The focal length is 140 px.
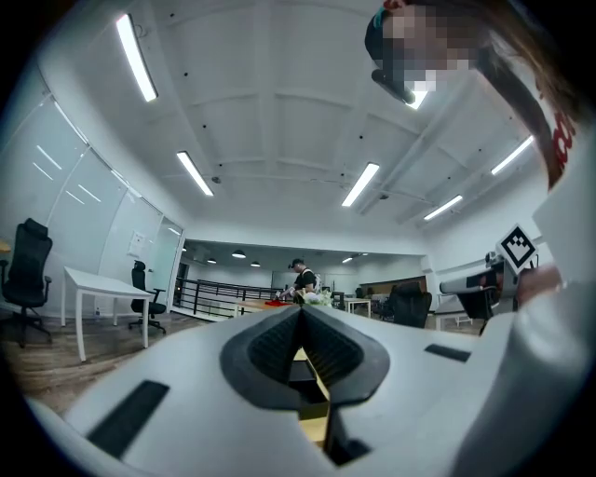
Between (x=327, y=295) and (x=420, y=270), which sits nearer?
(x=327, y=295)

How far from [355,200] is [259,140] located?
3055mm

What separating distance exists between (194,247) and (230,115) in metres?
4.972

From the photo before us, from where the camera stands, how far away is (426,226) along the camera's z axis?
4295mm

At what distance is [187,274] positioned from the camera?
456.7cm

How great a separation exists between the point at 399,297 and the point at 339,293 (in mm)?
2071

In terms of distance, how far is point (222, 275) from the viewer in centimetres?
470.6

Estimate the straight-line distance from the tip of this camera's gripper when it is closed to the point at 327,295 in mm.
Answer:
661

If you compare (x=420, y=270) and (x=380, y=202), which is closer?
(x=380, y=202)

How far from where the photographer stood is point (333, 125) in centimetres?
208.0

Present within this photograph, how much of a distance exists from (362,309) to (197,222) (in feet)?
21.427

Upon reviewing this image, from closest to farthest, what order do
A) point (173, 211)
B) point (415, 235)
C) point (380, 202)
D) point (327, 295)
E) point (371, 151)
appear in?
point (327, 295)
point (371, 151)
point (173, 211)
point (380, 202)
point (415, 235)

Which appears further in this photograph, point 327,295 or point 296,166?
point 296,166

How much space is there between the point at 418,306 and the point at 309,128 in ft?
10.324

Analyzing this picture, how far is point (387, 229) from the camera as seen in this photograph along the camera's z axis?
4176 mm

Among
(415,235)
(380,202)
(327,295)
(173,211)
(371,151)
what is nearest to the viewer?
(327,295)

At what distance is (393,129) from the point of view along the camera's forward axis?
1886 mm

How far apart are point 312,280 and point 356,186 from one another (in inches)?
70.79

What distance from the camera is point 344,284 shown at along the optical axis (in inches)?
199.19

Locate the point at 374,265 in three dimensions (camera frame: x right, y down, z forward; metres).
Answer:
(3.157, 1.148, 5.449)

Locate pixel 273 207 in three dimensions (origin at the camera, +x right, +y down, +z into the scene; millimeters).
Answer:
(-761, -910, 3959)

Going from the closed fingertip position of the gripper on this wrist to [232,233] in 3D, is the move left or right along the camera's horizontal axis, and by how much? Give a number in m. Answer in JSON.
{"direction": "left", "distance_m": 1.818}

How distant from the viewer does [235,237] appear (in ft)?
11.602

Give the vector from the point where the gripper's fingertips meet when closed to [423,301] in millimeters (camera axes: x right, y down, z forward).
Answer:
(1342, 633, 1057)

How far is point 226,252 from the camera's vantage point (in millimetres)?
4969

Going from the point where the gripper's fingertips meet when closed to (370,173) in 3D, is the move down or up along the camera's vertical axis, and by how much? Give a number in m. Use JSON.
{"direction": "up", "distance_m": 1.082}

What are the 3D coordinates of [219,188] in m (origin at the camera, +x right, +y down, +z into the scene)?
(-2.216, -1.384, 3.450)
